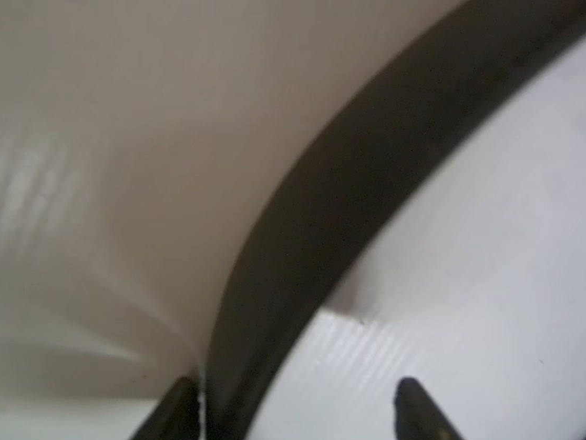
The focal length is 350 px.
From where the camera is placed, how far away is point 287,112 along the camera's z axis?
0.250 ft

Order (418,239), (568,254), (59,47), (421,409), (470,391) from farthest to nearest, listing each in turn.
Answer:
1. (470,391)
2. (568,254)
3. (418,239)
4. (421,409)
5. (59,47)

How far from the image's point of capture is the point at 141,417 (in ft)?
0.337

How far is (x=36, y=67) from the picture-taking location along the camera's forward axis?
60mm

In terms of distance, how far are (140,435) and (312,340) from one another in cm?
5.1

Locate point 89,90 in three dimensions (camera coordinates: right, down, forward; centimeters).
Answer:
(-3.8, -2.2, 6.4)

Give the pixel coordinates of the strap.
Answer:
(369, 156)

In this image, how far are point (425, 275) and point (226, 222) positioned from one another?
2.57 inches

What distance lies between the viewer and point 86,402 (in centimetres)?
9.5

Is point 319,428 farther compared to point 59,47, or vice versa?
point 319,428

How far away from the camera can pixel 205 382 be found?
0.101 meters

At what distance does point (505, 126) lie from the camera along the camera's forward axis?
9.4 centimetres

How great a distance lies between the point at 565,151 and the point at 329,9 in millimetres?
84

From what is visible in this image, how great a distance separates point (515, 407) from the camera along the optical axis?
166 millimetres

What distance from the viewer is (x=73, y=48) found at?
61 millimetres

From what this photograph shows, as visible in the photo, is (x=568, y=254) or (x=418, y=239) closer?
(x=418, y=239)

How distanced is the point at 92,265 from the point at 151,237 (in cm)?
1.4

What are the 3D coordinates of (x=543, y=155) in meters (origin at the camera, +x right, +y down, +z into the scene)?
(0.074, -0.018, 0.101)
